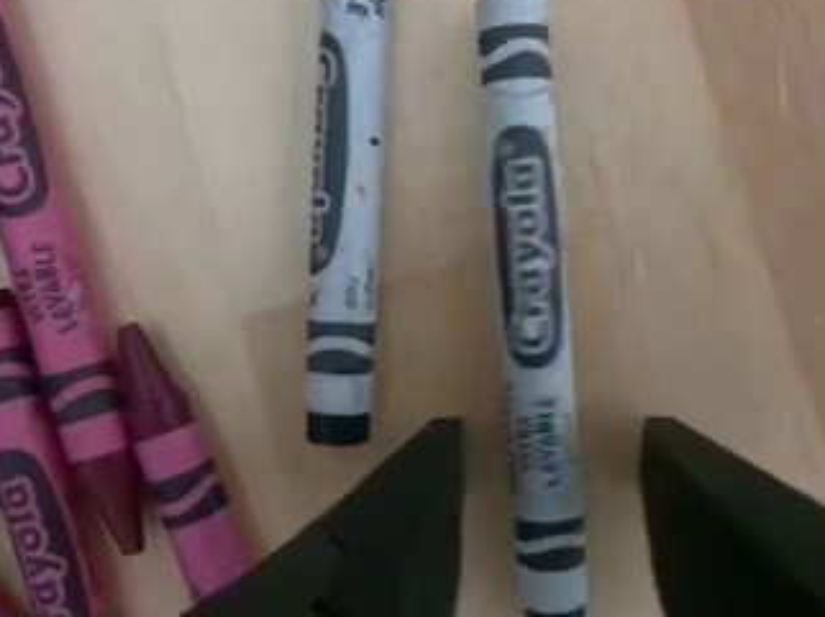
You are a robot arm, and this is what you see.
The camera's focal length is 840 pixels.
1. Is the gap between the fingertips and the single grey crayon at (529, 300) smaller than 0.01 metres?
No
